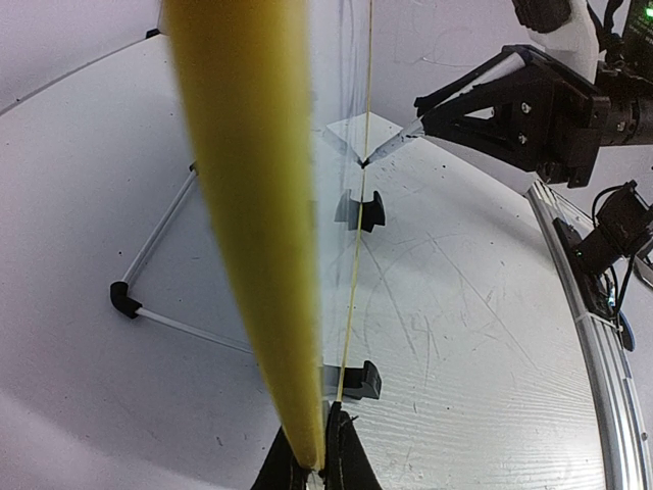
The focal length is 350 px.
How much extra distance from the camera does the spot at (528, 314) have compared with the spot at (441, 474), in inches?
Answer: The spot at (528, 314) is farther by 5.4 in.
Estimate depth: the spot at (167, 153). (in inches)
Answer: Maybe 11.0 in.
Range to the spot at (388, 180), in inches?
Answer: Close to 14.9 in.
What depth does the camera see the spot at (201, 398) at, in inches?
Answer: Close to 6.7 in.
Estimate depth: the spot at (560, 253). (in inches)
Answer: That's 17.0 in.
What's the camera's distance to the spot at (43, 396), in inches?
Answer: Approximately 5.2 in.
